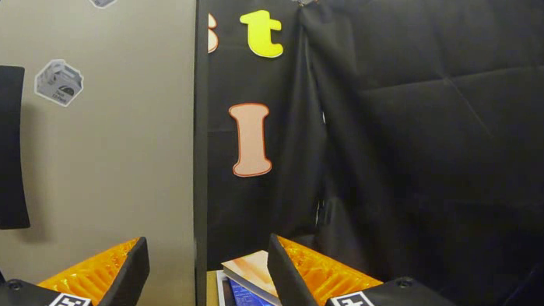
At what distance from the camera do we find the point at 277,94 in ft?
3.41

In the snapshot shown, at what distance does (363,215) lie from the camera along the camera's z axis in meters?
0.91

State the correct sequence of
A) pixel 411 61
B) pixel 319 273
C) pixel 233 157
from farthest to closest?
pixel 233 157 → pixel 411 61 → pixel 319 273

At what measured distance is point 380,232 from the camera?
82.2cm

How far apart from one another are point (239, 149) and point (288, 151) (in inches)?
8.50

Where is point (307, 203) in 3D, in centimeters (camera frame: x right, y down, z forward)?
(16.5, 25.6, 109.9)

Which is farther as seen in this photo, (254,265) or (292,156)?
(292,156)

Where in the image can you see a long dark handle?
[5,146]

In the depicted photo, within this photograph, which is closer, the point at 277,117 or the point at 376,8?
the point at 376,8

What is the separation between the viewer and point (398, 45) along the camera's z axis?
0.67 meters

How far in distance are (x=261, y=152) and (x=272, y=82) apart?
33.7cm

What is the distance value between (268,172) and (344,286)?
3.142 feet

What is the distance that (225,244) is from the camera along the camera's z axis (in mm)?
1020

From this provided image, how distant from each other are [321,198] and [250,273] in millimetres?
539

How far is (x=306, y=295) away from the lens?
91 millimetres

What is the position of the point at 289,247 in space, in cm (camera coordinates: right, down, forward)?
(1.3, 6.2, 13.7)

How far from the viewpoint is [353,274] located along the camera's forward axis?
10.7 centimetres

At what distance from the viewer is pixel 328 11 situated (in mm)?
898
